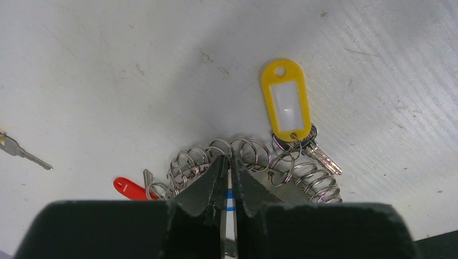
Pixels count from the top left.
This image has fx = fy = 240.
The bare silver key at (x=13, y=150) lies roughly 8 inches from the fingertips.
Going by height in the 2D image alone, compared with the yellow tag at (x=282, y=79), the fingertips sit lower.
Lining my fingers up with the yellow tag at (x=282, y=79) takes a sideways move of 1 inch right.
